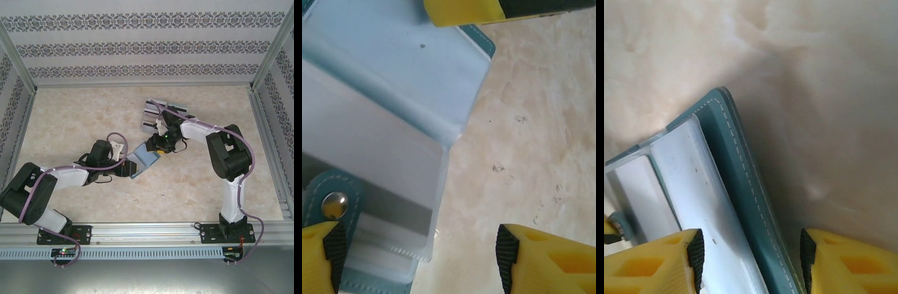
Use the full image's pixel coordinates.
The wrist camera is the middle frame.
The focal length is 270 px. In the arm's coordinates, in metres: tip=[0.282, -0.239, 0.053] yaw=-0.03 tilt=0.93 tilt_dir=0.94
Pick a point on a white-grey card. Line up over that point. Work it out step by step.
White-grey card: at (342, 136)
Going straight down, the gripper lands at: (389, 232)
Offset right in the image ≈ -0.023 m
Offset up in the image ≈ 0.036 m
Image right, in the arm's axes = (cos(yaw), sin(yaw)) = (cos(-0.03), sin(-0.03)) = (1.000, -0.030)
Image up, in the arm's axes = (-sin(yaw), cos(yaw)) = (0.030, 1.000)
Move = offset right · image right + offset up · image up = -0.023 · (1.000, -0.030) + 0.036 · (0.030, 1.000) = (-0.022, 0.037) m
Goal = tip + move = (0.282, -0.239) + (-0.022, 0.037) = (0.260, -0.202) m
Distance to move = √((-0.022)² + 0.037²) = 0.043 m
Lined up to begin with (within 0.02 m)? 0.043 ≥ 0.02, so no
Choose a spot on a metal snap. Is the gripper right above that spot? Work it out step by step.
Metal snap: at (334, 205)
Going straight down, the gripper lands at: (389, 232)
Offset right in the image ≈ -0.025 m
Offset up in the image ≈ 0.010 m
Image right, in the arm's axes = (cos(yaw), sin(yaw)) = (cos(-0.03), sin(-0.03)) = (1.000, -0.030)
Image up, in the arm's axes = (-sin(yaw), cos(yaw)) = (0.030, 1.000)
Move = offset right · image right + offset up · image up = -0.025 · (1.000, -0.030) + 0.010 · (0.030, 1.000) = (-0.025, 0.011) m
Goal = tip + move = (0.282, -0.239) + (-0.025, 0.011) = (0.257, -0.228) m
Distance to move = √((-0.025)² + 0.011²) = 0.027 m
Lined up (within 0.02 m)? 0.027 ≥ 0.02, so no
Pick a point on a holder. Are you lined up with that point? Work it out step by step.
Holder: at (390, 54)
Going straight down, the gripper lands at: (389, 232)
Offset right in the image ≈ -0.003 m
Offset up in the image ≈ 0.081 m
Image right, in the arm's axes = (cos(yaw), sin(yaw)) = (cos(-0.03), sin(-0.03)) = (1.000, -0.030)
Image up, in the arm's axes = (-sin(yaw), cos(yaw)) = (0.030, 1.000)
Move = offset right · image right + offset up · image up = -0.003 · (1.000, -0.030) + 0.081 · (0.030, 1.000) = (-0.001, 0.081) m
Goal = tip + move = (0.282, -0.239) + (-0.001, 0.081) = (0.281, -0.158) m
Distance to move = √((-0.001)² + 0.081²) = 0.081 m
Lined up (within 0.02 m)? 0.081 ≥ 0.02, so no
